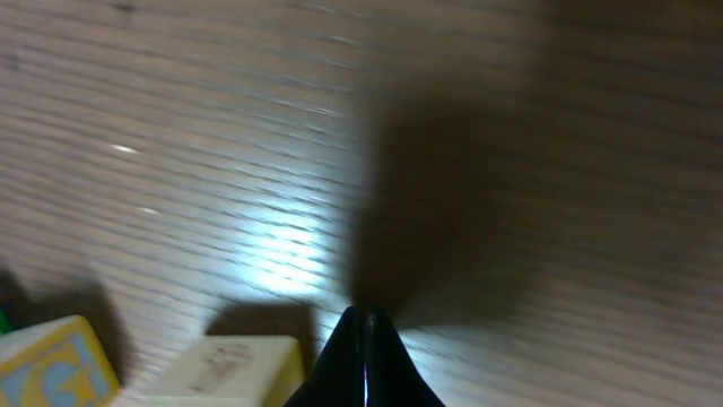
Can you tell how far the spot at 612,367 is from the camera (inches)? 3.6 in
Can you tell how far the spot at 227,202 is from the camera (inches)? 3.8 in
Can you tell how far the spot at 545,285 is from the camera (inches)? 3.5 in
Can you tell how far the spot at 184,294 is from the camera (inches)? 4.2 in
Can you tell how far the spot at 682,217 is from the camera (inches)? 3.2 in
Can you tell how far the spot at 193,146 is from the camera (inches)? 3.7 in
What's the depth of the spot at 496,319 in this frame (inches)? 3.7 in
